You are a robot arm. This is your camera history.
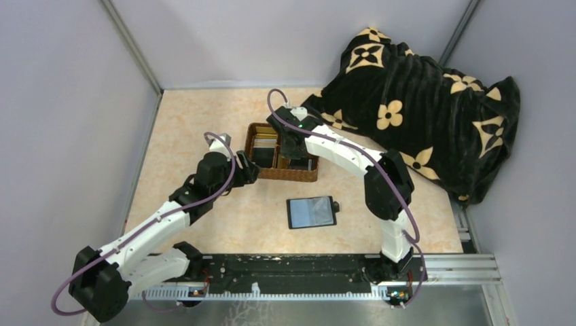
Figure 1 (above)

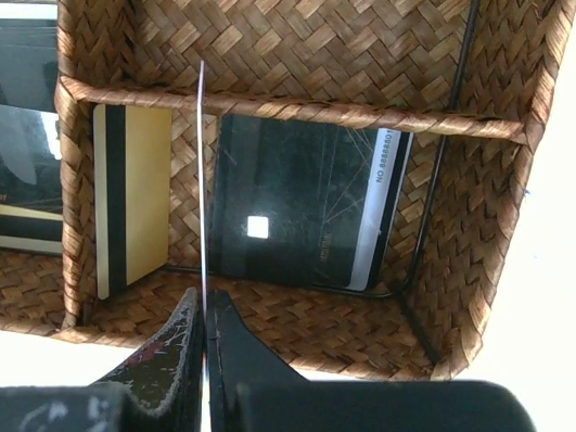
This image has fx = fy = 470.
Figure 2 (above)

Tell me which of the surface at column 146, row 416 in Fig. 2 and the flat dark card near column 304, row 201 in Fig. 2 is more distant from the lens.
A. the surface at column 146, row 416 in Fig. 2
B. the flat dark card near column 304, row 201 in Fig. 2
B
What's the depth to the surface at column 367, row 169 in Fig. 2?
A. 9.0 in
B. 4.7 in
A
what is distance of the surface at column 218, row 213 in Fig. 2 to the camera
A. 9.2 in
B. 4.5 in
A
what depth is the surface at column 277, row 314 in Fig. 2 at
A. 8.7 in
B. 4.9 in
A
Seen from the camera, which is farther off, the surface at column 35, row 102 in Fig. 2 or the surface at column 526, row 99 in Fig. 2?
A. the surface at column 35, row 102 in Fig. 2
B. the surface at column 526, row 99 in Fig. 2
A
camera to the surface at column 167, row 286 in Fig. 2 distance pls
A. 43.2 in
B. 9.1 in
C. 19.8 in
B
